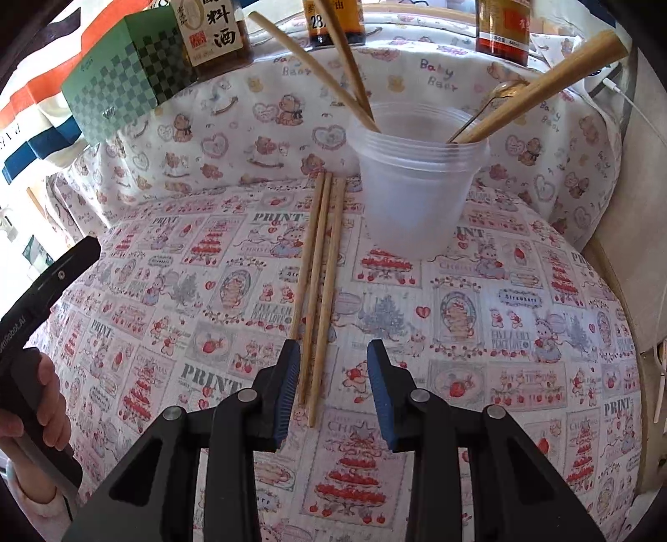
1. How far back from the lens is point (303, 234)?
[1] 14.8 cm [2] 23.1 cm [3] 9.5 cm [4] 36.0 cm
[2]
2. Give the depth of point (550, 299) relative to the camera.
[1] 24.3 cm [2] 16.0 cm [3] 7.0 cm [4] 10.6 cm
[2]
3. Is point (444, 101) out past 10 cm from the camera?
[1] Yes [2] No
[1]
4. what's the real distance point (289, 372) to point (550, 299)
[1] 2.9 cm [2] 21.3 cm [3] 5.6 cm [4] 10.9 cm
[2]
